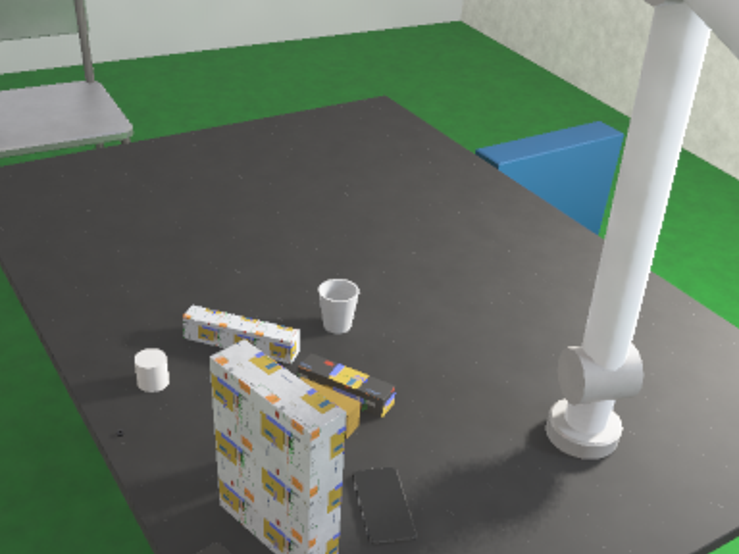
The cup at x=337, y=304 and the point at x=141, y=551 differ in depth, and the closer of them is the cup at x=337, y=304.
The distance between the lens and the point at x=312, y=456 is 39.0 in.
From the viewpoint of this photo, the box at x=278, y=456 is 41.0 in away.
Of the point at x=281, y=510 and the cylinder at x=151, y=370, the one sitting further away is the cylinder at x=151, y=370.
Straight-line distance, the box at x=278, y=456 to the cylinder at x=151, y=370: 16.9 in.
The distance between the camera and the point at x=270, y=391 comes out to 40.3 in.
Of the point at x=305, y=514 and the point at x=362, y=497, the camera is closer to the point at x=305, y=514.
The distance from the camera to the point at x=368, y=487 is 49.3 in.
